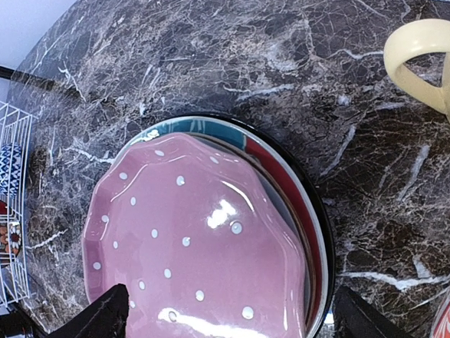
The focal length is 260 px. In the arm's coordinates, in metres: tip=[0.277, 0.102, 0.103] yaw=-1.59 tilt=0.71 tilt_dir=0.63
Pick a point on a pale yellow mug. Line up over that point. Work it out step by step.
Pale yellow mug: pixel (407, 48)
Spot straight below the gripper: (266, 277)
Error right in the image: about 0.070 m
Error up in the image: about 0.093 m
Image right, in the arm's axes = (cos(yaw), sin(yaw)) = (cos(-1.59), sin(-1.59)) = (-0.019, -1.000)
Image up, in the arm's axes = (-sin(yaw), cos(yaw)) = (1.000, -0.019)
Move = error right * image right + error up * image up = 0.070 * (-0.019, -1.000) + 0.093 * (1.000, -0.019) = (0.092, -0.072) m
Goal = tip + move = (0.277, 0.102) + (0.092, -0.072) = (0.369, 0.030) m
Distance to move = sqrt(0.092^2 + (-0.072)^2) = 0.117 m
Lined up to begin with (within 0.02 m)? 0.117 >= 0.02, so no
